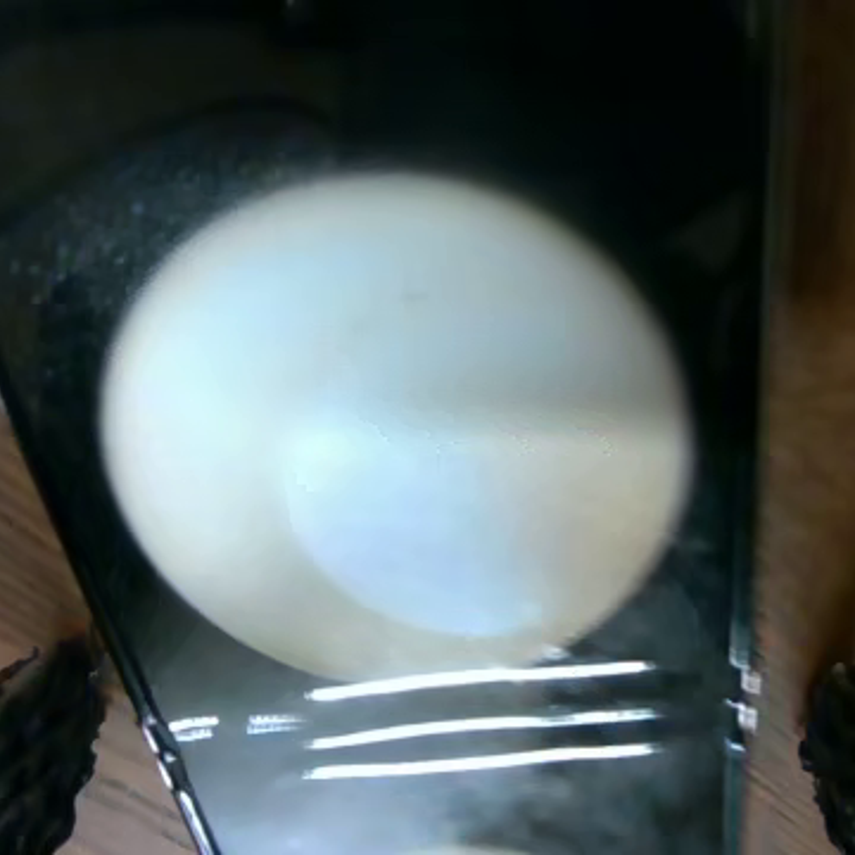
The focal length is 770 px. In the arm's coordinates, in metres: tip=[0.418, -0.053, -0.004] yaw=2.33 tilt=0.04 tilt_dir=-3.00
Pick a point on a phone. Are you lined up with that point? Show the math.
Phone: at (89, 119)
Where the gripper would land: (459, 691)
Error right in the picture ~ -0.034 m
Error up in the picture ~ 0.066 m
Picture right, in the arm's axes = (cos(yaw), sin(yaw)) = (cos(2.33), sin(2.33)) = (-0.688, 0.725)
Picture up, in the arm's axes = (-sin(yaw), cos(yaw)) = (-0.725, -0.688)
Move = error right * picture right + error up * picture up = -0.034 * (-0.688, 0.725) + 0.066 * (-0.725, -0.688) = (-0.024, -0.070) m
Goal = tip + move = (0.418, -0.053) + (-0.024, -0.070) = (0.394, -0.123) m
Length of the move = sqrt((-0.024)**2 + (-0.070)**2) = 0.074 m
Lined up (within 0.02 m)? 0.074 >= 0.02, so no
